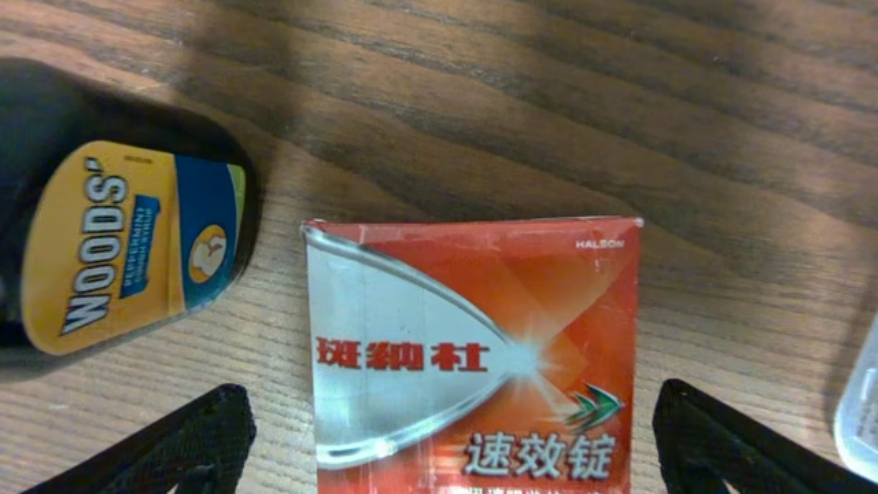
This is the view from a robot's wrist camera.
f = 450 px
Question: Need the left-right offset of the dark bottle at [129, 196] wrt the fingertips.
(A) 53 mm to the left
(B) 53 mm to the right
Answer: (A) 53 mm to the left

